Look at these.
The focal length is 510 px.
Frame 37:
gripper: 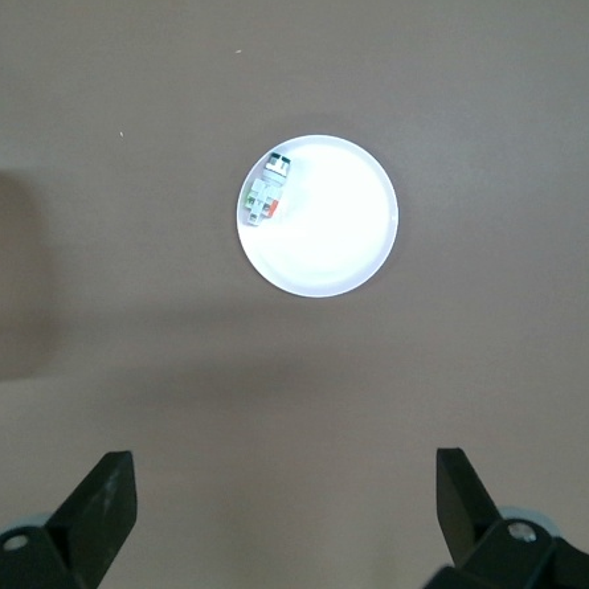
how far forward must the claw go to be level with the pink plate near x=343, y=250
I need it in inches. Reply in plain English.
17 in along the approach axis.
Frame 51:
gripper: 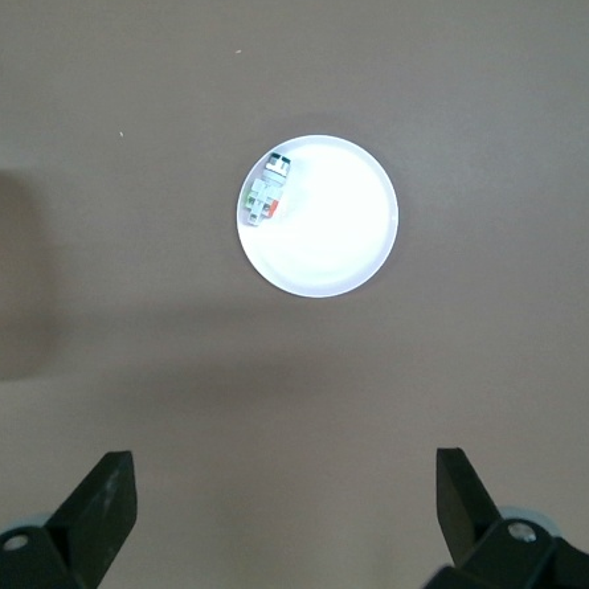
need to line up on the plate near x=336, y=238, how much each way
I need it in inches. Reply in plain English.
Roughly 1 in right and 2 in up.
